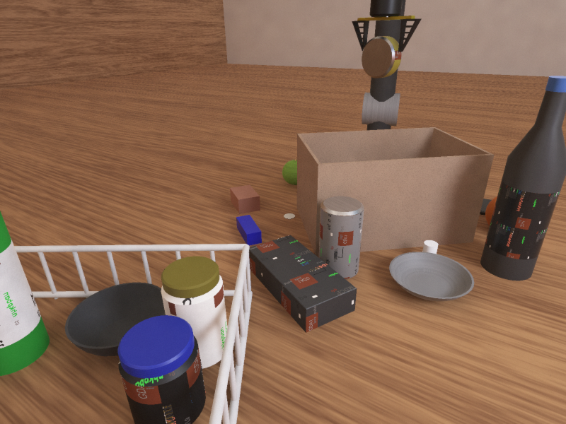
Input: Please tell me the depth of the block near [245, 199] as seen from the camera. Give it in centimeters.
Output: 80.6 centimetres.
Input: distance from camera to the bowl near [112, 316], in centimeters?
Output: 51.3 centimetres.
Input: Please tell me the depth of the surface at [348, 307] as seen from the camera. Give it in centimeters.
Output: 52.0 centimetres.
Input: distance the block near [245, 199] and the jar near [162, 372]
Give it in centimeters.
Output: 50.5 centimetres.
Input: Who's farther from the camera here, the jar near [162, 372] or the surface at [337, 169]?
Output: The surface at [337, 169].
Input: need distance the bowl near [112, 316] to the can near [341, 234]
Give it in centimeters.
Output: 34.4 centimetres.
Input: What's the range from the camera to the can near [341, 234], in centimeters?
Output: 55.4 centimetres.
